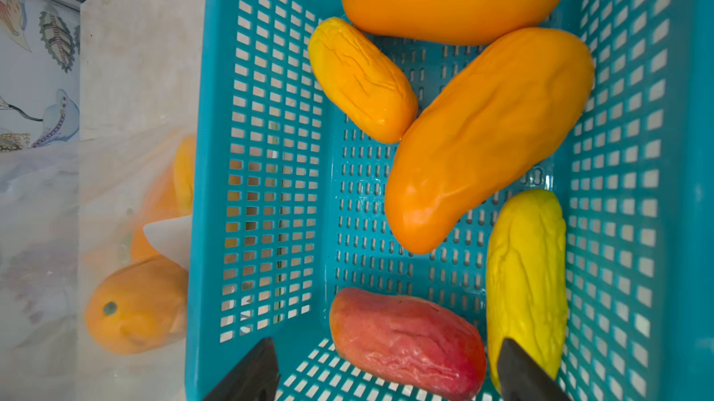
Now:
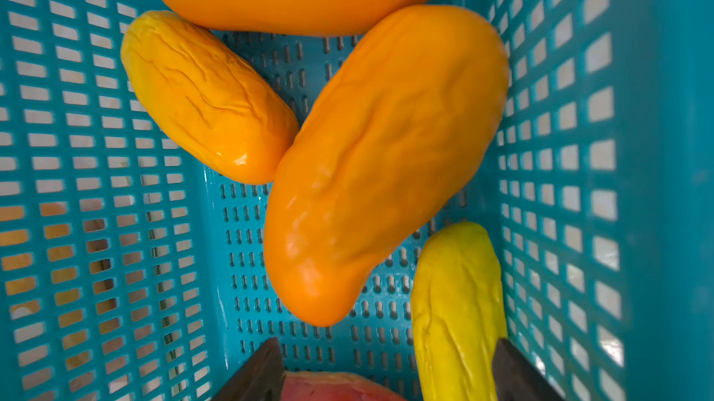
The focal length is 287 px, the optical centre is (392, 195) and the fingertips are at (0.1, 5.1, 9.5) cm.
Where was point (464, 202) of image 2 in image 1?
[538, 181]
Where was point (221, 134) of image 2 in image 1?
[374, 101]
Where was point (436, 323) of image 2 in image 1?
[512, 252]
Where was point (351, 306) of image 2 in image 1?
[440, 242]
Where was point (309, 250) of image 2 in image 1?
[424, 188]
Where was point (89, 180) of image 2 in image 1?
[275, 123]
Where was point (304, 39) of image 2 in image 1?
[431, 46]
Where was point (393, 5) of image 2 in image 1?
[515, 26]
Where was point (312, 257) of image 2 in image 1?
[425, 193]
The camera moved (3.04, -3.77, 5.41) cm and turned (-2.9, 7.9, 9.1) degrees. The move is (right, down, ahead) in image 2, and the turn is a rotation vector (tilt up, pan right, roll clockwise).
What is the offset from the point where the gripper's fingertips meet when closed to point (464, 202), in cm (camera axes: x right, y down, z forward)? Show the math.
Match in image 1: (538, 181)
Lens distortion: small
With the camera's turn undone = (538, 181) rotated by (2.9, -7.9, -9.1) degrees = (487, 149)
Disparity in y = 149 - 202 = -53 px
Pixels from centre = 149 - 195 = -46 px
Depth = (focal length * move down - pixels from centre * move ahead) / disparity = (287 * (-3.77) - (-46) * 5.41) / (-53) = (-1081.99 - (-248.86)) / (-53) = -833.13 / (-53) = 15.7 cm
Right of the camera = (x - centre x) * depth / focal length = (464 - 392) * 15.7 / 287 = 3.9 cm
Down from the camera = (y - centre y) * depth / focal length = (202 - 195) * 15.7 / 287 = 0.4 cm
Offset = (right, down, depth) - fingertips = (3.9, 0.4, 15.7) - (0.1, 5.1, 9.5) = (3.8, -4.7, 6.2) cm
Between the fingers? no
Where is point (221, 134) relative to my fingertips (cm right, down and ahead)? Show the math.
Match in image 1: (374, 101)
Lens distortion: small
With the camera's turn undone = (374, 101) rotated by (2.9, -7.9, -9.1) degrees = (317, 90)
Disparity in x = 317 - 221 = 96 px
Pixels from centre = 317 - 392 = -75 px
Depth = (focal length * move right - pixels from centre * move ahead) / disparity = (287 * 3.04 - (-75) * 5.41) / 96 = (872.48 - (-405.75)) / 96 = 1278.23 / 96 = 13.3 cm
Right of the camera = (x - centre x) * depth / focal length = (221 - 392) * 13.3 / 287 = -7.9 cm
Down from the camera = (y - centre y) * depth / focal length = (134 - 195) * 13.3 / 287 = -2.8 cm
Offset = (right, down, depth) - fingertips = (-7.9, -2.8, 13.3) - (0.1, 5.1, 9.5) = (-8.0, -7.9, 3.8) cm
Between the fingers? no
